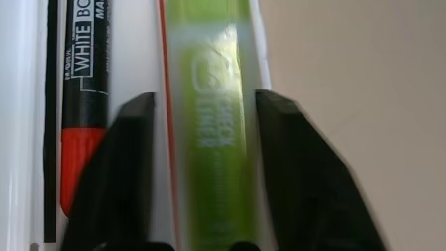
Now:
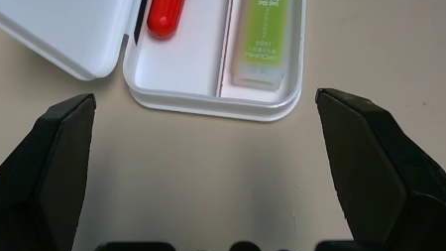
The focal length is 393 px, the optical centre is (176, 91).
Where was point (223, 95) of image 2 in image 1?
out of view
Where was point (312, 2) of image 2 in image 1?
hidden
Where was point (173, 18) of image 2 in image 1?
hidden
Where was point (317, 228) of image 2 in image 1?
out of view
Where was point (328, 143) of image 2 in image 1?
on the gripper
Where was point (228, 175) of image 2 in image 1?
out of view
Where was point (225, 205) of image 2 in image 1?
out of view
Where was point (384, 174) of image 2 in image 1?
on the gripper
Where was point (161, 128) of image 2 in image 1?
out of view
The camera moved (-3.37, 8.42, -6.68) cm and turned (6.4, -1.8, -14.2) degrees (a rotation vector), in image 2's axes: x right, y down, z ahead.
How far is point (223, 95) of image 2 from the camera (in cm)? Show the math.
Match in image 1: out of view, so can't triangulate
Depth by eye: about 19.3 cm
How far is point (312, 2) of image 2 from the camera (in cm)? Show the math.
Match in image 1: hidden, so can't triangulate
Depth by eye: about 21.2 cm
